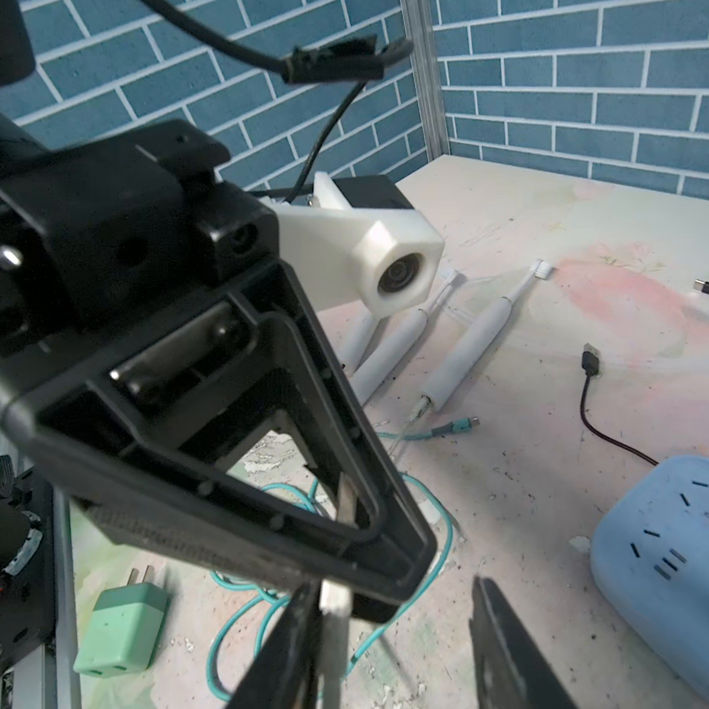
The toothbrushes at (x=472, y=336) closer than 9 inches to the fingertips? no
